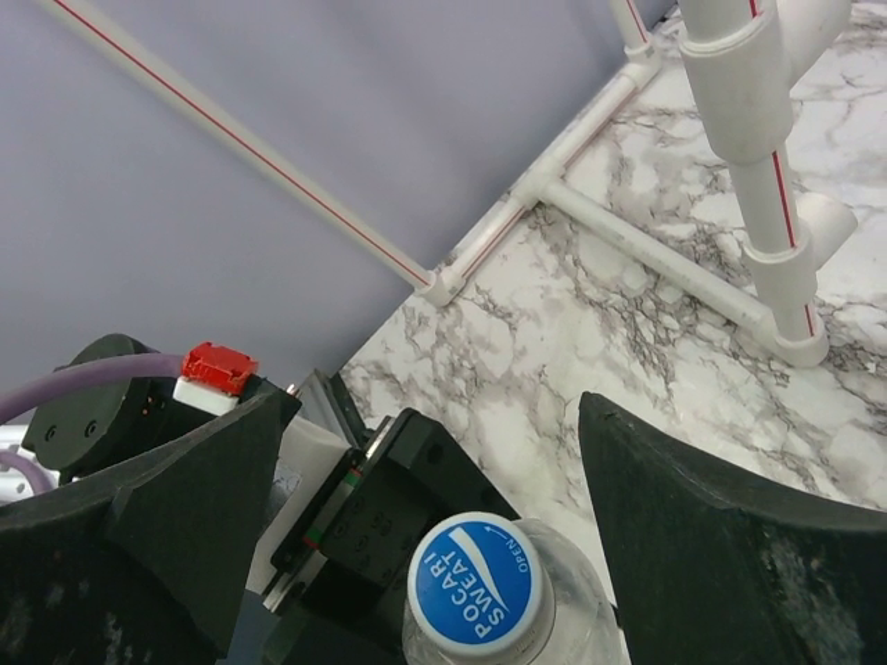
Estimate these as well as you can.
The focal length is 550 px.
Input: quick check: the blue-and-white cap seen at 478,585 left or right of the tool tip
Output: Right.
